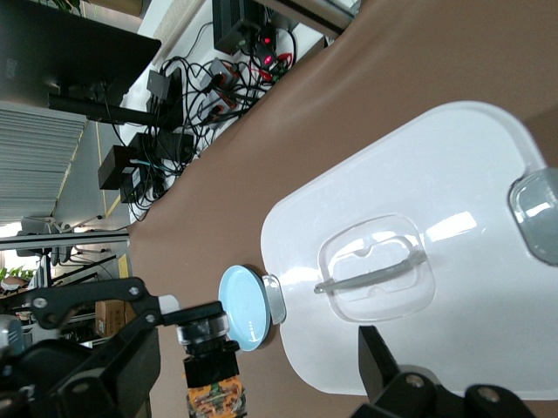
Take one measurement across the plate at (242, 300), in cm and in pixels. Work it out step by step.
Actual size ~ 17.9 cm
Edge pixels: (234, 265), (255, 348)
Apparent size = sqrt((255 - 234)**2 + (348 - 265)**2) = 86 px
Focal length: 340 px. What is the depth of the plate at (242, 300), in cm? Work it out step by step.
Distance = focal length * actual size / apparent size = 340 * 17.9 / 86 = 70.8 cm
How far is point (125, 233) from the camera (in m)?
1.349
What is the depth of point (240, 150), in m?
0.758
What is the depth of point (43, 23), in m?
0.700
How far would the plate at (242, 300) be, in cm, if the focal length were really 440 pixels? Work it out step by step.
Distance = focal length * actual size / apparent size = 440 * 17.9 / 86 = 91.6 cm
